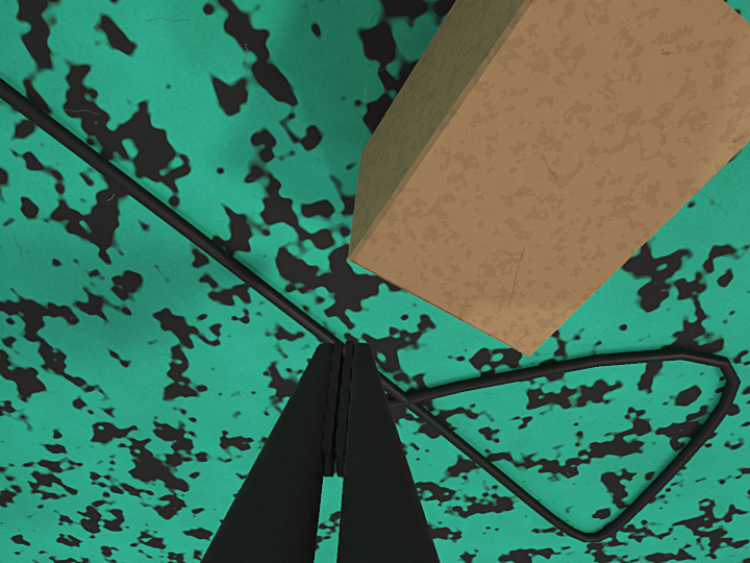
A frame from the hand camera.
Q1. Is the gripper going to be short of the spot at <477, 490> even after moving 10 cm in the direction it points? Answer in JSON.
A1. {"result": false}

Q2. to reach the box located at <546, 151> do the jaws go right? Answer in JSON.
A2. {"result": true}

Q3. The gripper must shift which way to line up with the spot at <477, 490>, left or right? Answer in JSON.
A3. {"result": "right"}

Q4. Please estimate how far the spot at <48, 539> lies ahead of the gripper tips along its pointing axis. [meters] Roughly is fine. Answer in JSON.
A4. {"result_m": 0.05}

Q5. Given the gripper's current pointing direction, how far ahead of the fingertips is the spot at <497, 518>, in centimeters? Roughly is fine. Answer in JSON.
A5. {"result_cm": 5}

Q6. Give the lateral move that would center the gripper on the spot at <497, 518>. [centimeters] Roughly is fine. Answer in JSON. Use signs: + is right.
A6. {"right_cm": 6}

